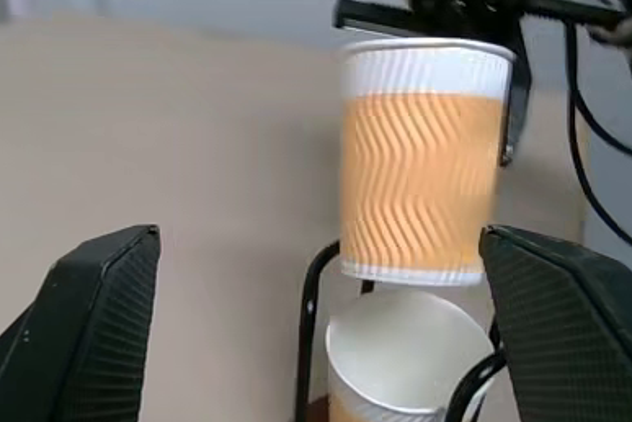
- the cup at <423, 97> grip opening: 5.8 cm.
- object length the cup at <423, 97>: 8.8 cm.
- the cup at <423, 97> z distance from camera: 22.9 cm.
